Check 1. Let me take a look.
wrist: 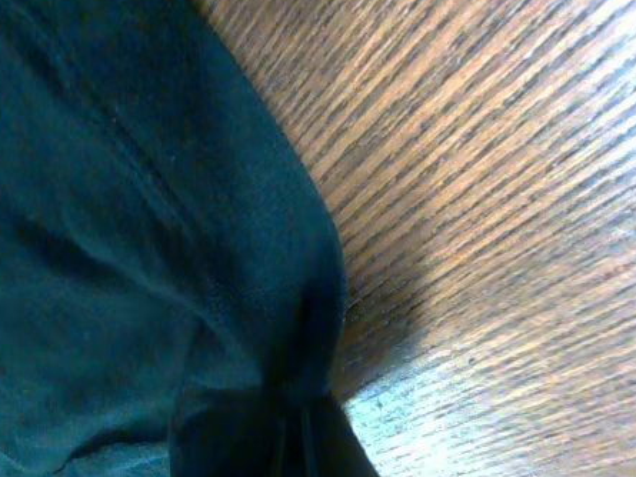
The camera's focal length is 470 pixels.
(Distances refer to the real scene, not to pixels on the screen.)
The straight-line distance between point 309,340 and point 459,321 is 3 centimetres.
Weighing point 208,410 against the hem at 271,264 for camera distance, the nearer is the hem at 271,264.
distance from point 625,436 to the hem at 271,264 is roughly 7 centimetres
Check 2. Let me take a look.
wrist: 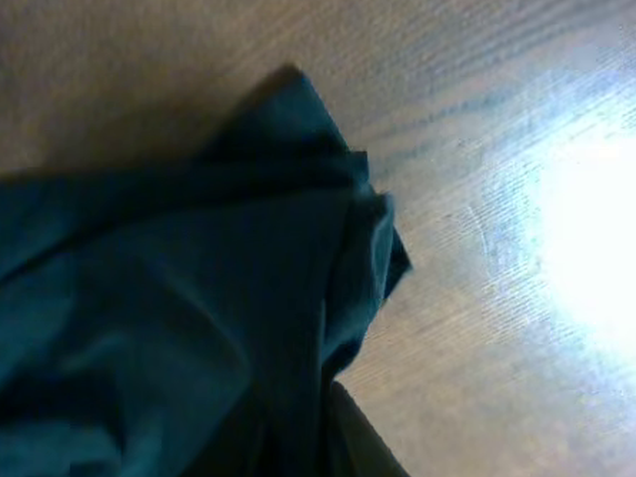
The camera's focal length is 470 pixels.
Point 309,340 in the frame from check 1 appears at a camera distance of 9 centimetres.
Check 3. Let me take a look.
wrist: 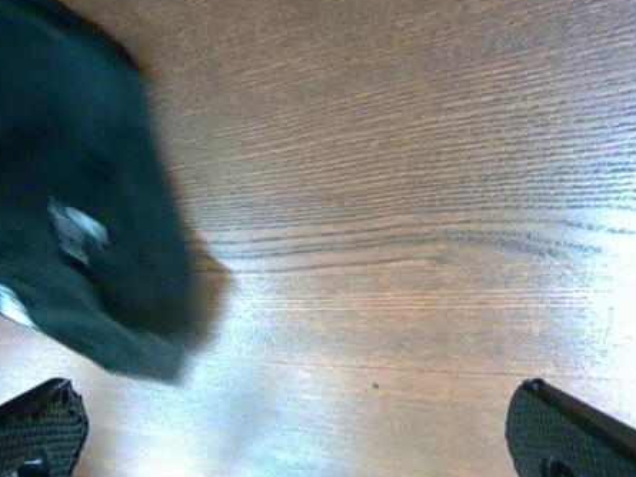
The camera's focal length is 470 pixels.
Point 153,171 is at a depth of 25 centimetres.
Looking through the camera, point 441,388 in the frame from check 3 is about 27 centimetres away.
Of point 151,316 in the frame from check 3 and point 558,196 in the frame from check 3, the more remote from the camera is point 151,316 in the frame from check 3.
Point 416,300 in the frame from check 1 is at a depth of 8 centimetres.
